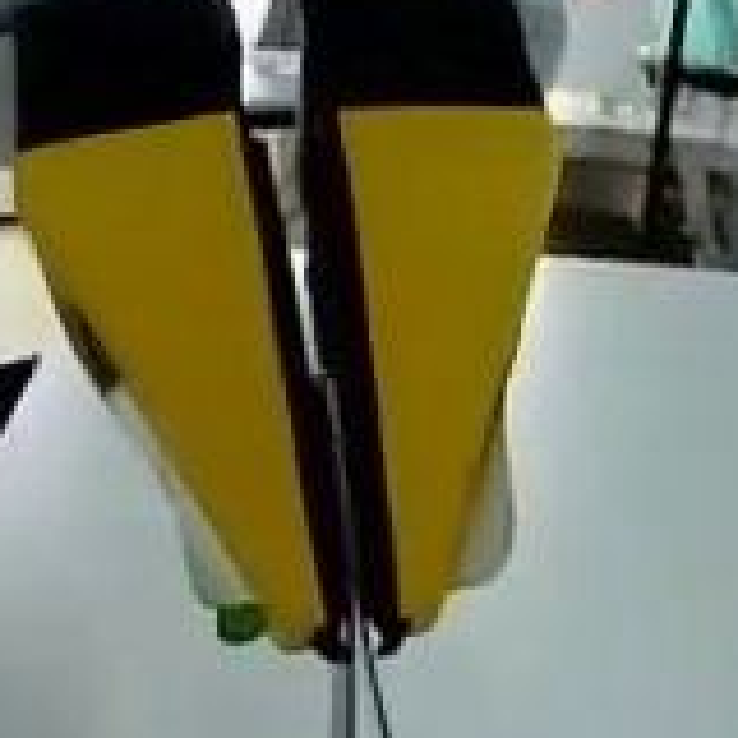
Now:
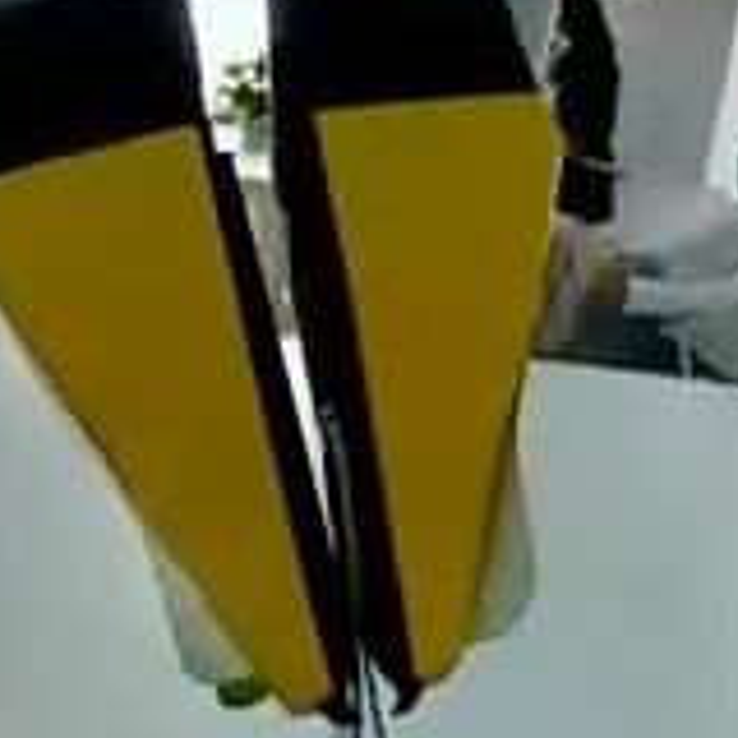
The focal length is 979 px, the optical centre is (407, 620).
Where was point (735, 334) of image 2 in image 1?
out of view
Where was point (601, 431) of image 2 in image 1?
out of view
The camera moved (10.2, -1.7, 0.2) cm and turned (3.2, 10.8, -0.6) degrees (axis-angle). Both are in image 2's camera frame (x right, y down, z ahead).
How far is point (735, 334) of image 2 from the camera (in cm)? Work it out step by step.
Match in image 1: out of view, so can't triangulate
Depth ≈ 213.9 cm
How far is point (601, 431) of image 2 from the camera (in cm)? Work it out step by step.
Match in image 1: out of view, so can't triangulate
Depth ≈ 68.5 cm
